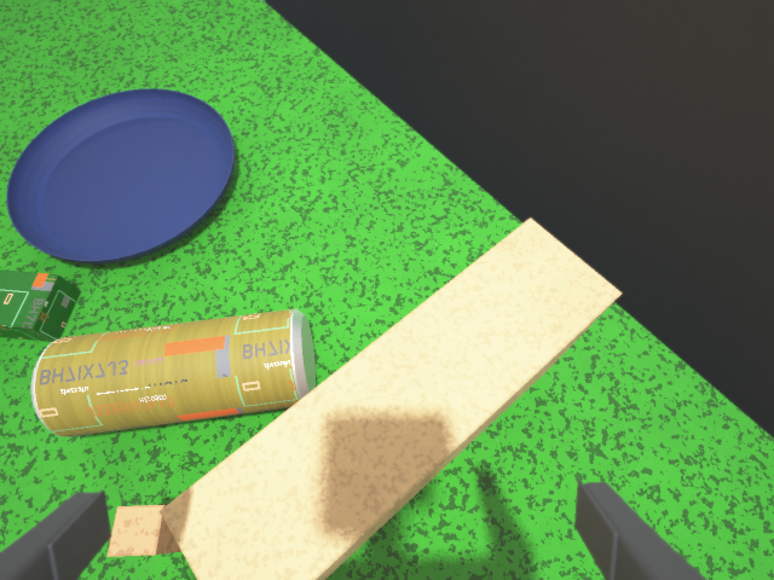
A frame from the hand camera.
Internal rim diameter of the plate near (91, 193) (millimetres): 156mm
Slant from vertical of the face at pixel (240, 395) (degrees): 34°
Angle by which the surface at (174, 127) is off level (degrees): 0°
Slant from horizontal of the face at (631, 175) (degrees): 90°
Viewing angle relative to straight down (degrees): 27°
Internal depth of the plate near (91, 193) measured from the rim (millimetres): 16mm
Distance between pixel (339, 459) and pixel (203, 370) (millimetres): 108mm
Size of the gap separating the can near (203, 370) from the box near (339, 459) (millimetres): 23mm
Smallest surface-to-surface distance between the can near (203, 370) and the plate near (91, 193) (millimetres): 57mm
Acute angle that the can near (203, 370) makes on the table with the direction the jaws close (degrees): 6°
